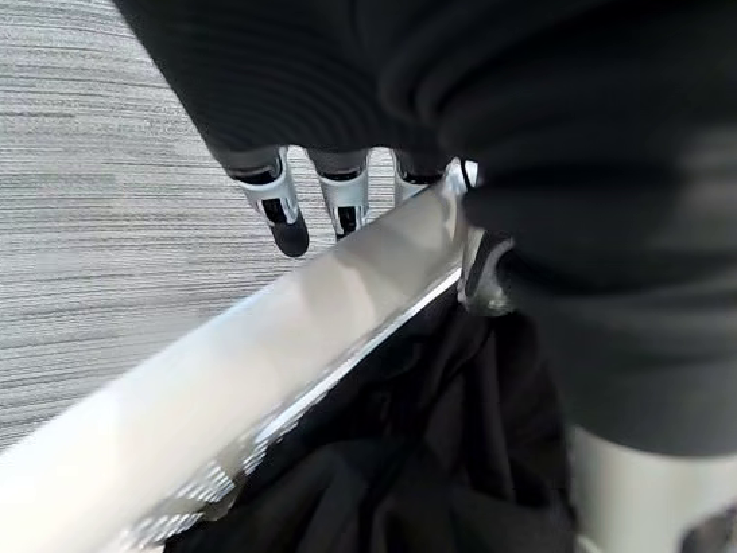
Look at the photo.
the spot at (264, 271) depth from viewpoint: 0.686 m
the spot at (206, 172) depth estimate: 0.730 m
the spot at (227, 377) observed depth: 0.095 m
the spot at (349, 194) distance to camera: 0.141 m
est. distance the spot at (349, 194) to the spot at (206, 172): 0.660 m
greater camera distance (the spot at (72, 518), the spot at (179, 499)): The spot at (179, 499)
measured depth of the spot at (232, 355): 0.097 m
